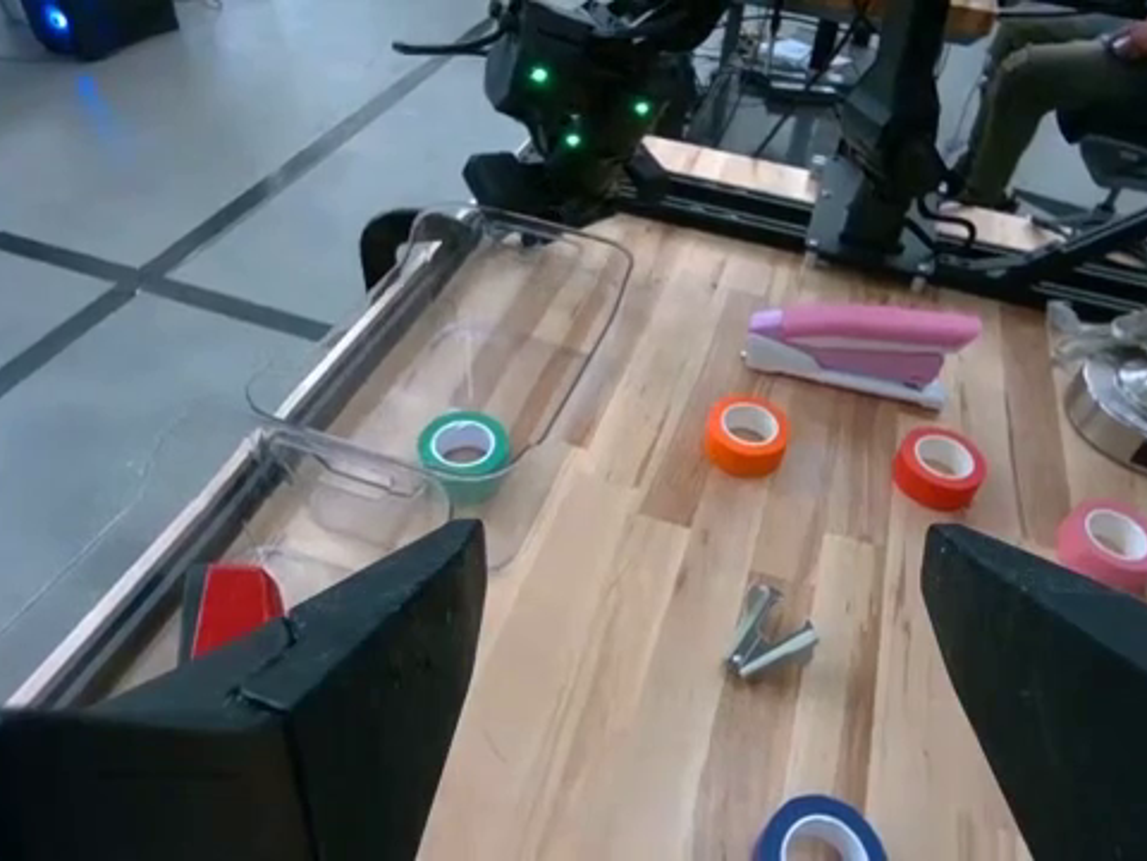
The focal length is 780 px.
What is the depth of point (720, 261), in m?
0.765
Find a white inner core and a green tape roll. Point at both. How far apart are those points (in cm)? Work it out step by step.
White inner core: at (1114, 529), depth ≈ 53.4 cm
Green tape roll: at (459, 434), depth ≈ 53.2 cm
Gap across the image ≈ 45.9 cm
Depth gap = 53.4 - 53.2 = 0.2 cm
Straight-line distance = √(gap across the image² + depth gap²) = √(45.9² + 0.2²) = 45.9 cm
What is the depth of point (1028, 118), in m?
1.671
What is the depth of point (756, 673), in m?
0.451
